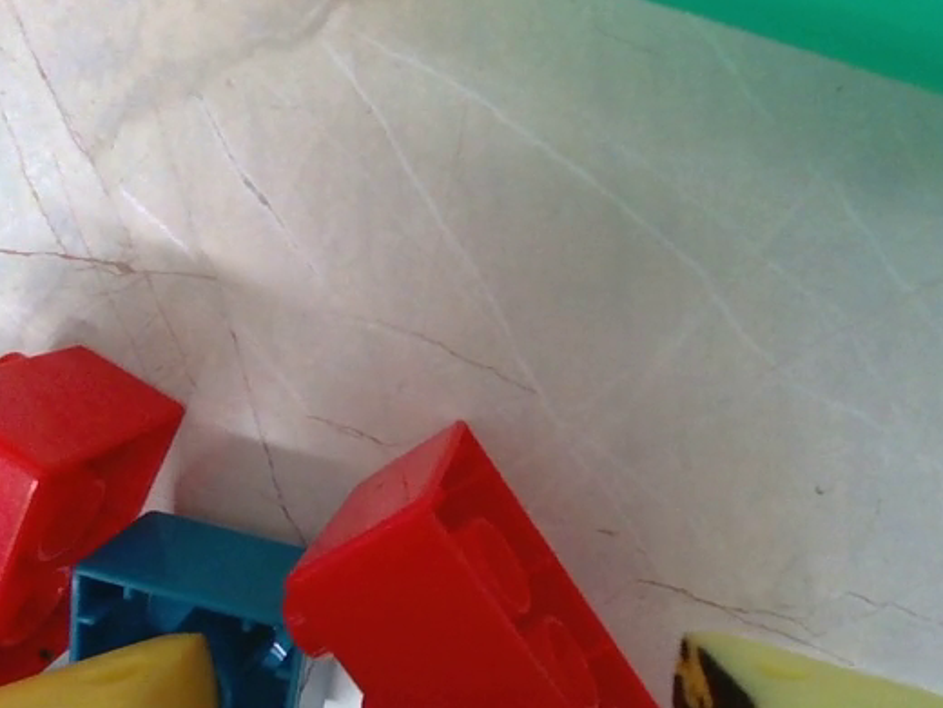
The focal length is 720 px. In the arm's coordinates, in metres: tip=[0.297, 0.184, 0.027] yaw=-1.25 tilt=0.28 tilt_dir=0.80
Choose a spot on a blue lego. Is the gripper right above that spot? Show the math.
Blue lego: at (240, 574)
Where the gripper would land: (445, 670)
Offset right in the picture ≈ -0.029 m
Offset up in the picture ≈ 0.011 m
Picture right, in the arm's axes = (cos(yaw), sin(yaw)) = (cos(-1.25), sin(-1.25)) = (0.315, -0.949)
Picture up, in the arm's axes = (-sin(yaw), cos(yaw)) = (0.949, 0.315)
Move = offset right × picture right + offset up × picture up = -0.029 × (0.315, -0.949) + 0.011 × (0.949, 0.315) = (0.001, 0.031) m
New position = tip + move = (0.297, 0.184) + (0.001, 0.031) = (0.298, 0.215) m
Distance to move = √(0.001² + 0.031²) = 0.031 m
Lined up (within 0.02 m)? 0.031 ≥ 0.02, so no
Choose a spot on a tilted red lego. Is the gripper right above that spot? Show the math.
Tilted red lego: at (486, 654)
Where the gripper would land: (445, 670)
Offset right in the picture ≈ 0.007 m
Offset up in the picture ≈ 0.015 m
Picture right, in the arm's axes = (cos(yaw), sin(yaw)) = (cos(-1.25), sin(-1.25)) = (0.315, -0.949)
Picture up, in the arm's axes = (-sin(yaw), cos(yaw)) = (0.949, 0.315)
Move = offset right × picture right + offset up × picture up = 0.007 × (0.315, -0.949) + 0.015 × (0.949, 0.315) = (0.016, -0.002) m
New position = tip + move = (0.297, 0.184) + (0.016, -0.002) = (0.313, 0.182) m
Distance to move = √(0.016² + (-0.002)²) = 0.016 m
Lined up (within 0.02 m)? 0.016 < 0.02, so yes
